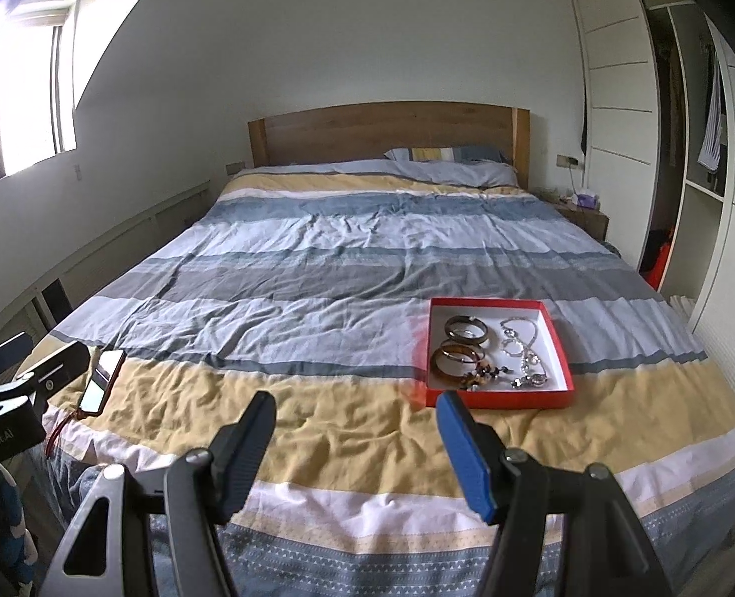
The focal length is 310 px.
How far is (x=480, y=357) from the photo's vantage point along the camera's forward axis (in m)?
0.438

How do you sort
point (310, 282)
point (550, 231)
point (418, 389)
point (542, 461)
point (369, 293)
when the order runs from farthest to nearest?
point (550, 231) → point (310, 282) → point (369, 293) → point (418, 389) → point (542, 461)

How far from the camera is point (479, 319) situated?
0.519 meters

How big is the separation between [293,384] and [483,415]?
0.865ft

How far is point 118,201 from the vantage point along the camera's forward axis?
47.86 inches

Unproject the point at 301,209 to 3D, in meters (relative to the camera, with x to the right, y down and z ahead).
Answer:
(-0.277, -0.383, 1.251)

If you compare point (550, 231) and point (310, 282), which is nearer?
point (310, 282)

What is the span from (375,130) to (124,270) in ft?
5.646

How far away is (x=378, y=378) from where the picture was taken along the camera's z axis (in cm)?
41.7

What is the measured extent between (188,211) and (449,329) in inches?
82.51

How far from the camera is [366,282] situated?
0.658 metres

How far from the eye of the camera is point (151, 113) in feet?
4.296

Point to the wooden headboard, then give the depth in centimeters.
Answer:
[385,134], 173.6 centimeters

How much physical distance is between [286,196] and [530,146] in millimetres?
1603

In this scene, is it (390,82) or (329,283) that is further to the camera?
(390,82)

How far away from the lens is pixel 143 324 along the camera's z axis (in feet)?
1.786

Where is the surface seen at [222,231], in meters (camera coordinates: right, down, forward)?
(-0.558, -0.267, 1.078)

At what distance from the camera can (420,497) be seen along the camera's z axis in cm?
26.3
